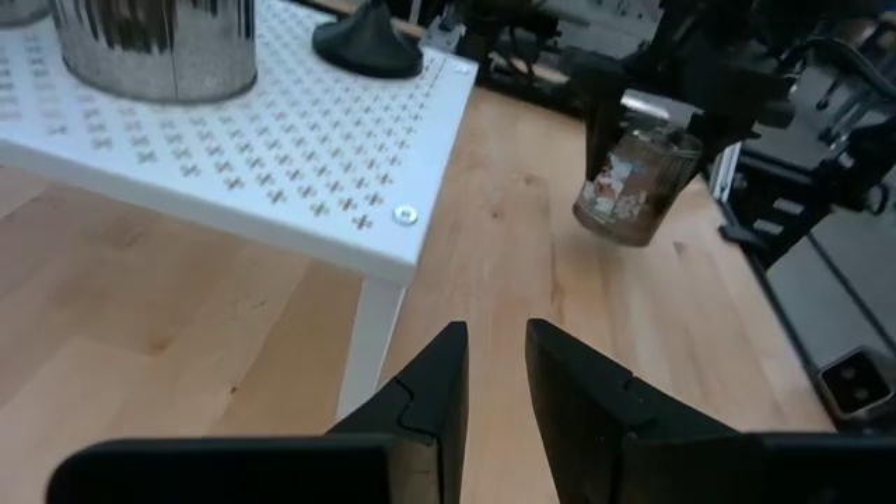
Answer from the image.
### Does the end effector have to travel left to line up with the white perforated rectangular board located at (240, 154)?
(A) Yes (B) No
A

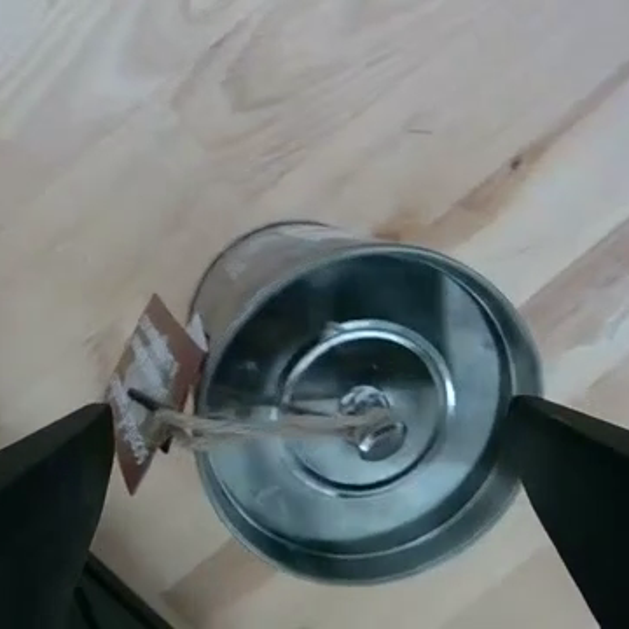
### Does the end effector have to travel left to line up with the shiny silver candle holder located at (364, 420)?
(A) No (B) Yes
A

